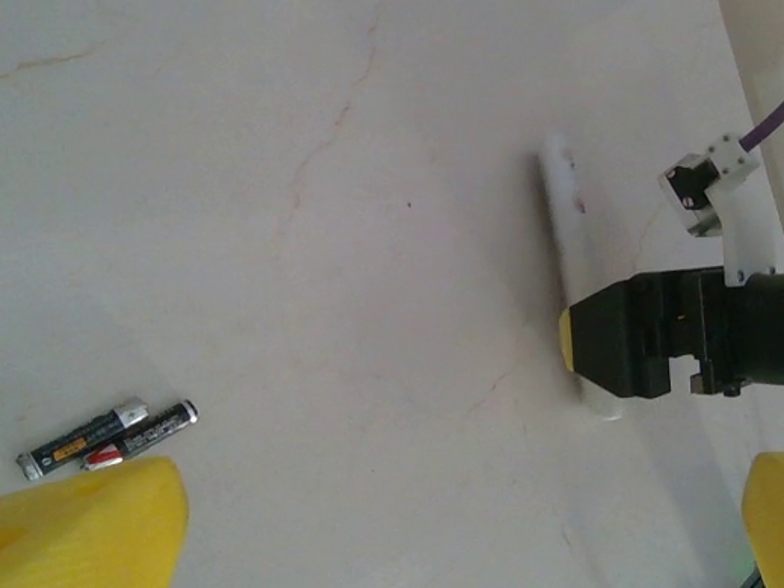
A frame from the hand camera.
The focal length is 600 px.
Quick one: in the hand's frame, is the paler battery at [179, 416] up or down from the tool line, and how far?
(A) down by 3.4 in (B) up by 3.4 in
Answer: A
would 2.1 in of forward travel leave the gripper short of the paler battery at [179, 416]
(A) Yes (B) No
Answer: A
